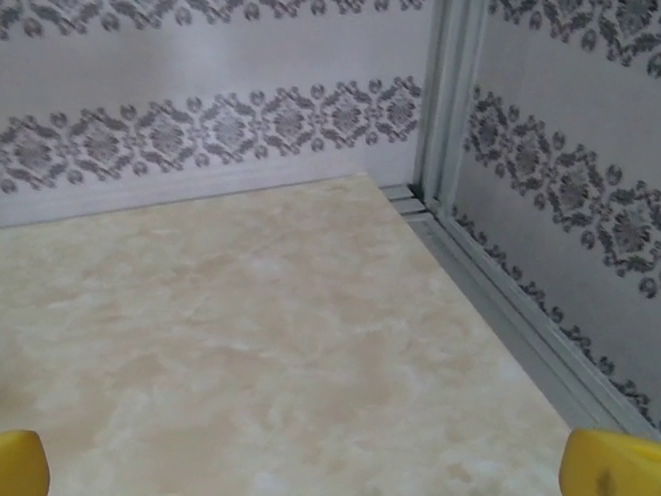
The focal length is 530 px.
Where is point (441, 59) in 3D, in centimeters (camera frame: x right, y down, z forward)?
(10.7, -18.2, 51.6)

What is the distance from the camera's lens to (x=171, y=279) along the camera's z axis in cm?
42.7

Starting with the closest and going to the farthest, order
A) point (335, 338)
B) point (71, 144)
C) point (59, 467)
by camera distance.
point (59, 467), point (335, 338), point (71, 144)

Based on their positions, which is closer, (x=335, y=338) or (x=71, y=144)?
(x=335, y=338)

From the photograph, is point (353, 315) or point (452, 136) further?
point (452, 136)

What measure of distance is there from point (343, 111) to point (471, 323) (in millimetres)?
255

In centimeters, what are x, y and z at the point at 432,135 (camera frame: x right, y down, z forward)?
(10.6, -11.8, 55.8)

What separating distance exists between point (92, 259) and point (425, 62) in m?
0.369

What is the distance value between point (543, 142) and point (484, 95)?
0.090 m

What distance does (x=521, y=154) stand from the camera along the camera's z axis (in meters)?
0.468

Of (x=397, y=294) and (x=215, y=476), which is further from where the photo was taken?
(x=397, y=294)

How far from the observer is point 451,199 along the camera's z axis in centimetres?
58.6

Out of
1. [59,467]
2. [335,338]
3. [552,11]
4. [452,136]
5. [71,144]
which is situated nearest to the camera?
[59,467]

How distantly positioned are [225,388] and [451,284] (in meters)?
0.200

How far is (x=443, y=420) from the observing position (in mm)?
325

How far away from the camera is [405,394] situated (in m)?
0.341

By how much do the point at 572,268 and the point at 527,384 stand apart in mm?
126

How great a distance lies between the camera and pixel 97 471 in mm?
288

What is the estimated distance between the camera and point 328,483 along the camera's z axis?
0.946ft

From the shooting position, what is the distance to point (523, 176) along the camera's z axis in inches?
18.56

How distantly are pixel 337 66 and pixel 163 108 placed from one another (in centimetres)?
16.9

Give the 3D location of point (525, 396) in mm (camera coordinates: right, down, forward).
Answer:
(126, 96, 342)

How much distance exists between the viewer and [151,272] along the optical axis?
435 mm
